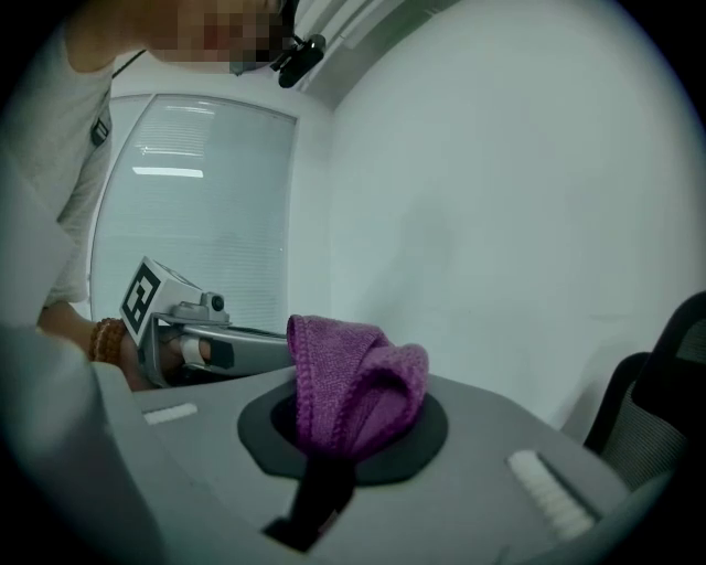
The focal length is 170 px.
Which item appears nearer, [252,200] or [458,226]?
[458,226]

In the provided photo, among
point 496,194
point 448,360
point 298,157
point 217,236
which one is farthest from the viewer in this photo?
point 298,157

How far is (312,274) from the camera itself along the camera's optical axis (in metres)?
1.082

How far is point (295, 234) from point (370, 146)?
0.737m

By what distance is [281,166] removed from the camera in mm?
952

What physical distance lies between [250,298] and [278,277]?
20.6cm

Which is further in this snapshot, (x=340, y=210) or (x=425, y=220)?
(x=340, y=210)

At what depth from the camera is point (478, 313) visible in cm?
47.1

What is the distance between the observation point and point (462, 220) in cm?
51.4

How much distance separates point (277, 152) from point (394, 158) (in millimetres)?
802

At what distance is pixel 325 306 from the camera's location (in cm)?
113.3

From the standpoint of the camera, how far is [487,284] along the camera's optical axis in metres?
0.453

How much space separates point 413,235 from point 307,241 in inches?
26.87

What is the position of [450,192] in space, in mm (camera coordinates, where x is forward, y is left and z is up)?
(541, -378, 342)

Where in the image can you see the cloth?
(356, 380)

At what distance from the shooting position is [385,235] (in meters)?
0.795

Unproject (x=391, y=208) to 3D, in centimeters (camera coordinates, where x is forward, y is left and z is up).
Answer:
(76.8, -19.0, 36.1)

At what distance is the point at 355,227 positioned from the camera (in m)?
0.950
